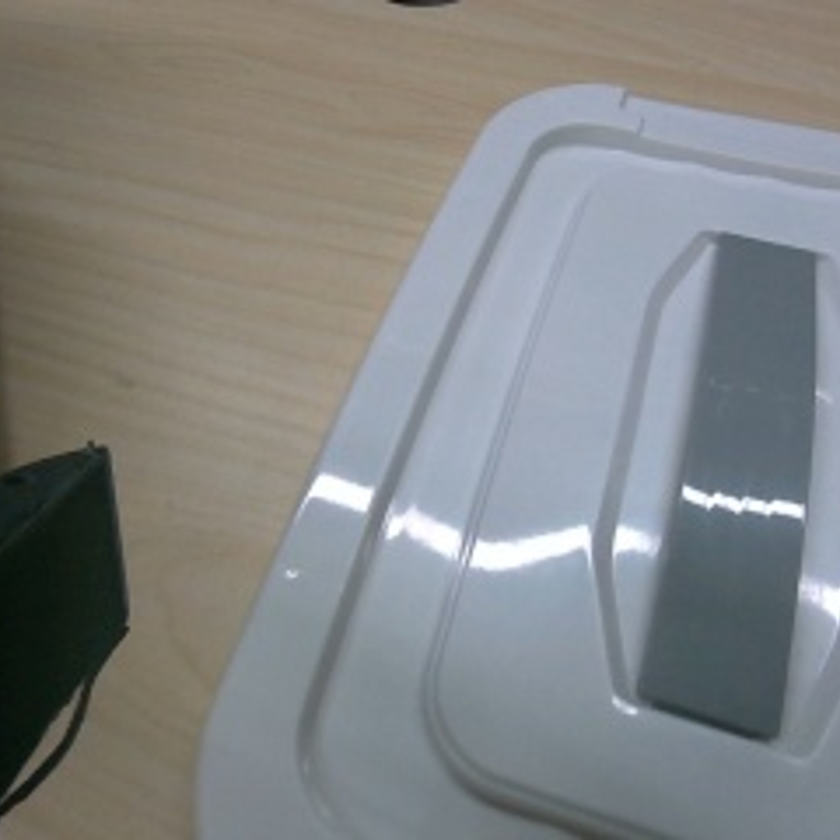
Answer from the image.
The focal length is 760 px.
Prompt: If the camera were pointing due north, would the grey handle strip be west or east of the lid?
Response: east

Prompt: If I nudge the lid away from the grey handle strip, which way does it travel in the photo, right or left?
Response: left

